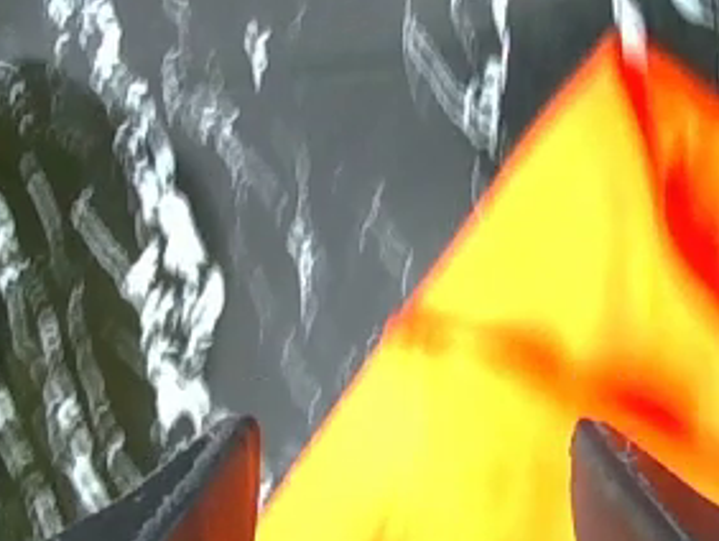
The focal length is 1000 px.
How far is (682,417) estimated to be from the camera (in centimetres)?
23.3

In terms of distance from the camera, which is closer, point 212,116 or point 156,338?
point 212,116

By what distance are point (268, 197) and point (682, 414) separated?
0.159 metres

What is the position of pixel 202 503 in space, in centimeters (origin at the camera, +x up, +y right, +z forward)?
(-2.6, -1.7, 11.0)

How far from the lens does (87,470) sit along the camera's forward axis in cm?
47.1

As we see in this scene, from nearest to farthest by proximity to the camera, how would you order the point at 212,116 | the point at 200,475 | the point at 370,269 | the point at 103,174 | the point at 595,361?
the point at 200,475 < the point at 595,361 < the point at 370,269 < the point at 212,116 < the point at 103,174

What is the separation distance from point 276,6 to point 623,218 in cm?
13.3

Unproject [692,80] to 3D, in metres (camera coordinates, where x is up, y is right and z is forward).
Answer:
(0.044, 0.076, 0.226)

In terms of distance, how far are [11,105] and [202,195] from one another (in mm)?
125

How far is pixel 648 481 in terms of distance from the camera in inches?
4.37

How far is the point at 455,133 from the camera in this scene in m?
0.277

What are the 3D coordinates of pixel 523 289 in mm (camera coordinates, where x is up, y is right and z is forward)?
(-5, 44, 267)

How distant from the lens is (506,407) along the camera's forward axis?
27.7 cm

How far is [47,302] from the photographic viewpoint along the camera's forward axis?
1.497ft

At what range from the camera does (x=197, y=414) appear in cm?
39.7

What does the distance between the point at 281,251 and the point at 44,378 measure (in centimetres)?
19.3

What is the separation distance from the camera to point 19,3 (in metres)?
0.411

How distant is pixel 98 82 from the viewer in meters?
0.387

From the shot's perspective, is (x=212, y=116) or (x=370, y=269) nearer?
(x=370, y=269)

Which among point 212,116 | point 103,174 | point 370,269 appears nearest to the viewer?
point 370,269

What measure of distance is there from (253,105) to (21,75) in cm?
14.3

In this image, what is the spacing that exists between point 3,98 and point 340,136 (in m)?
0.198

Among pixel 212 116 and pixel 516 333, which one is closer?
pixel 516 333
